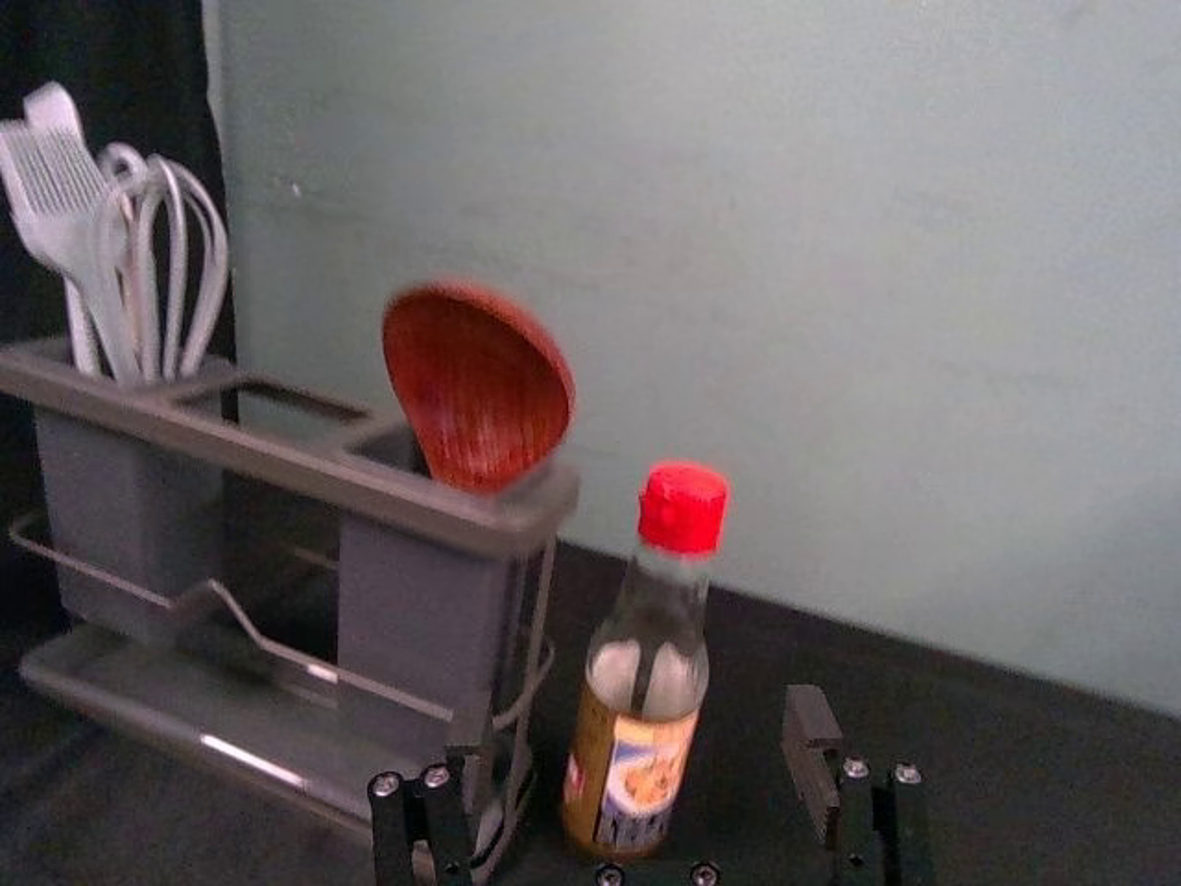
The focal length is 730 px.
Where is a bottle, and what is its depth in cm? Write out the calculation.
Pixel: (637, 741)
Opposite edges: (587, 650), (709, 672)
Size in pixels = √((709 − 587)² + (672 − 650)²) = 124 px
Physical size ≈ 4.6 cm
Distance = focal length × physical size ÷ size in pixels = 730 × 4.6 ÷ 124 = 27.1 cm
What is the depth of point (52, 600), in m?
0.393
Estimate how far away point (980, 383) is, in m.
0.707
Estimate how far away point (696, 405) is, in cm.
79.5
